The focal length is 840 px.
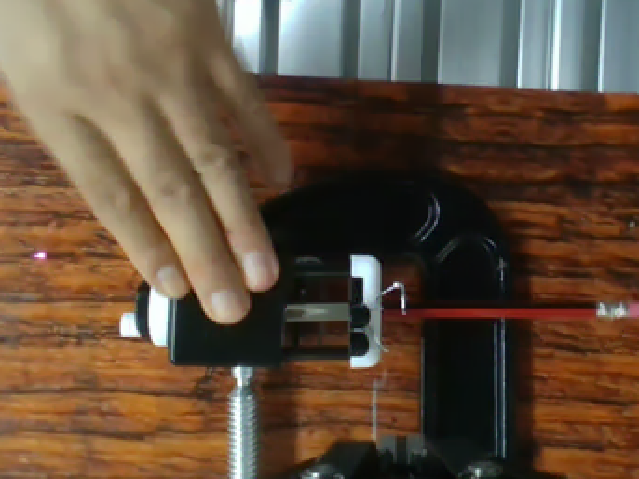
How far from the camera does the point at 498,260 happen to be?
0.395 metres

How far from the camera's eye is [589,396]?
0.399 meters

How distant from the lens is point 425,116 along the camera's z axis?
1.349 ft

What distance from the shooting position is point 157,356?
0.427m

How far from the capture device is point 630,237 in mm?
397

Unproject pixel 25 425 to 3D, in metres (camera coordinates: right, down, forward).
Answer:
(-0.142, 0.090, 0.434)

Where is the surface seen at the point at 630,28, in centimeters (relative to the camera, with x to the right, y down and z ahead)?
(15.3, -10.4, 40.0)

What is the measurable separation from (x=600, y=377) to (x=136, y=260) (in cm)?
22.5

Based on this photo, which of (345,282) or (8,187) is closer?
(345,282)

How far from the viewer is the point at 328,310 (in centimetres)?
33.4

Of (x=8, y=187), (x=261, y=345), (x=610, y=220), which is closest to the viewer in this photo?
(x=261, y=345)

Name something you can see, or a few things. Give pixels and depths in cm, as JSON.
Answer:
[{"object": "small black-and-white sharpener", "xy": [274, 323], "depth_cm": 33.4}, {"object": "red pencil", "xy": [498, 314], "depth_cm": 39.2}]

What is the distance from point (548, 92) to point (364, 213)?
109 mm

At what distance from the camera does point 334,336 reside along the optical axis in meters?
0.352

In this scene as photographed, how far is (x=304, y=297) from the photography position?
1.160 feet

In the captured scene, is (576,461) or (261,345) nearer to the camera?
(261,345)

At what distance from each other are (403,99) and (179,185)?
0.152 meters

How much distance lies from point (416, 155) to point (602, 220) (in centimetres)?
9.7
